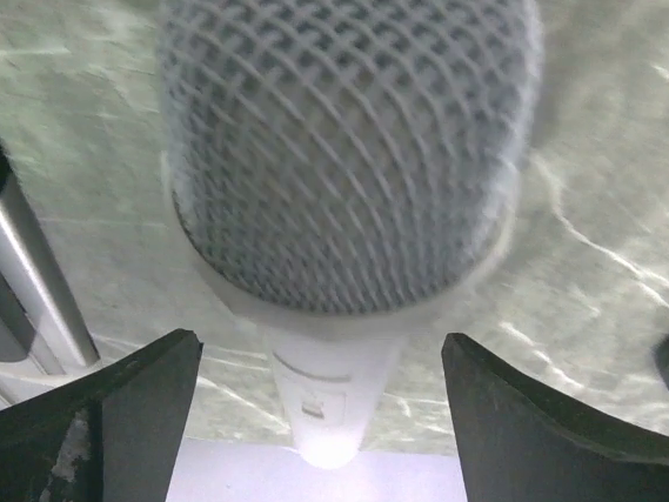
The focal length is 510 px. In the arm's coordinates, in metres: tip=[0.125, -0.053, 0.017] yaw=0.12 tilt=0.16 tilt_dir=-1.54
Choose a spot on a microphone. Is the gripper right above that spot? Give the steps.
Microphone: at (349, 105)
Where the gripper would land: (318, 298)
Offset right in the image ≈ 0.009 m
Offset up in the image ≈ 0.090 m
Image right, in the arm's axes = (cos(yaw), sin(yaw)) = (cos(0.12), sin(0.12)) = (0.993, 0.120)
Image up, in the arm's axes = (-sin(yaw), cos(yaw)) = (-0.120, 0.993)
Move = offset right · image right + offset up · image up = 0.009 · (0.993, 0.120) + 0.090 · (-0.120, 0.993) = (-0.002, 0.090) m
New position = tip + move = (0.125, -0.053) + (-0.002, 0.090) = (0.123, 0.037) m
Length of the move = √((-0.002)² + 0.090²) = 0.090 m
Lined up (within 0.02 m)? 0.090 ≥ 0.02, so no
